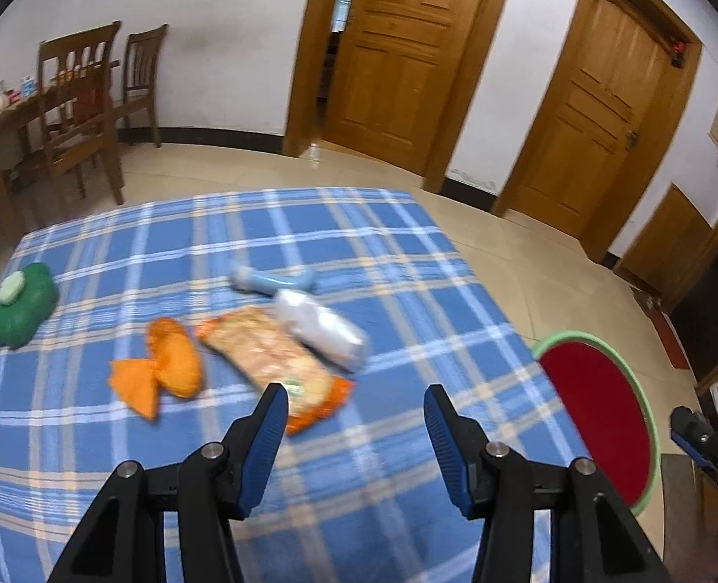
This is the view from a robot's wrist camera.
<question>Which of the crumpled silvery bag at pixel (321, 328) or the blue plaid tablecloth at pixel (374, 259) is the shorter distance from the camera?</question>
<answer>the crumpled silvery bag</answer>
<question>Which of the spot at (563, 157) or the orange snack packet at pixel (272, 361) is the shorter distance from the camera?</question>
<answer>the orange snack packet at pixel (272, 361)</answer>
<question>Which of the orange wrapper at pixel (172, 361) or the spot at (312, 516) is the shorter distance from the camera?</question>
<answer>the spot at (312, 516)</answer>
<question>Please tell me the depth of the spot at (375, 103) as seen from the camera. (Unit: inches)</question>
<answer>approx. 69.3 inches</answer>
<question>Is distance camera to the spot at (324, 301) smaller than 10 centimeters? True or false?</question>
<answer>false</answer>
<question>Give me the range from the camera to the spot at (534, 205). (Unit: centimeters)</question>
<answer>approx. 188.1 centimeters</answer>
